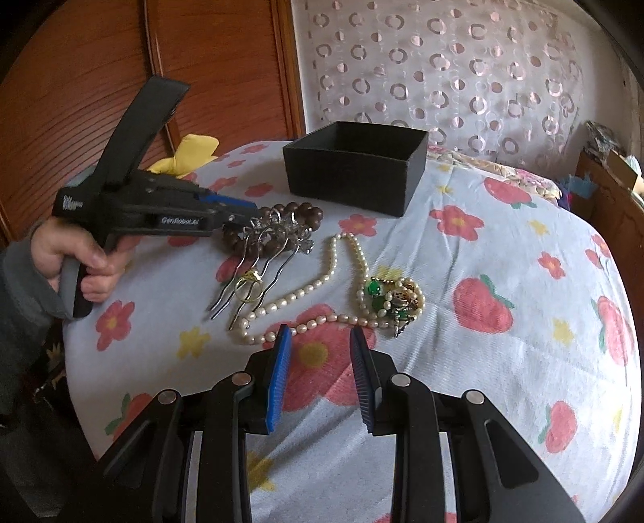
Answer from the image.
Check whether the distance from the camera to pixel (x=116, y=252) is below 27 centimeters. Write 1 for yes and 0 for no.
1

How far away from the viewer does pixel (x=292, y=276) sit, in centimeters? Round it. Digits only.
18

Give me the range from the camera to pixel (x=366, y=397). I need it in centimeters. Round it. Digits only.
8

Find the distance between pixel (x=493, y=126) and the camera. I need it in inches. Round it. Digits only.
51

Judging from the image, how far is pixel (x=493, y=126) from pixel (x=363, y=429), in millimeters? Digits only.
2109

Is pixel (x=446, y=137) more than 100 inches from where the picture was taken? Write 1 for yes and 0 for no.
0

